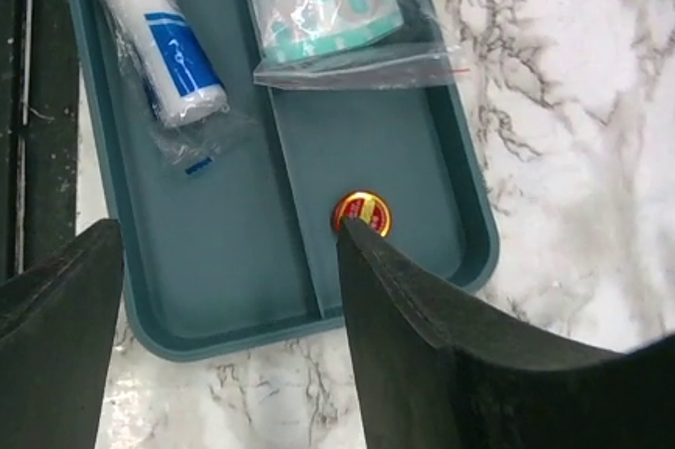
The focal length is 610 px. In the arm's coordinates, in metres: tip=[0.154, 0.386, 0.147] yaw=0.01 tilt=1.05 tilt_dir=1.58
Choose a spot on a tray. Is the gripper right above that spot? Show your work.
Tray: at (218, 243)
Where the gripper would land: (240, 245)
Gap right in the image ≈ -0.010 m
Gap up in the image ≈ 0.001 m
Image right, in the arm's axes = (cos(yaw), sin(yaw)) = (cos(0.01), sin(0.01)) = (1.000, 0.010)
Image up, in the arm's axes = (-sin(yaw), cos(yaw)) = (-0.010, 1.000)
Move = gap right × image right + gap up × image up = -0.010 × (1.000, 0.010) + 0.001 × (-0.010, 1.000) = (-0.010, 0.001) m
New position = tip + move = (0.154, 0.386) + (-0.010, 0.001) = (0.144, 0.387) m
Distance to move = √((-0.010)² + 0.001²) = 0.010 m
Lined up (within 0.02 m)? 0.010 < 0.02, so yes
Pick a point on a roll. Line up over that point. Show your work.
Roll: at (159, 55)
Where the gripper would land: (240, 245)
Gap right in the image ≈ -0.033 m
Gap up in the image ≈ 0.080 m
Image right, in the arm's axes = (cos(yaw), sin(yaw)) = (cos(0.01), sin(0.01)) = (1.000, 0.010)
Image up, in the arm's axes = (-sin(yaw), cos(yaw)) = (-0.010, 1.000)
Move = gap right × image right + gap up × image up = -0.033 × (1.000, 0.010) + 0.080 × (-0.010, 1.000) = (-0.034, 0.080) m
New position = tip + move = (0.154, 0.386) + (-0.034, 0.080) = (0.120, 0.466) m
Distance to move = √((-0.034)² + 0.080²) = 0.087 m
Lined up already (within 0.02 m)? 0.087 ≥ 0.02, so no
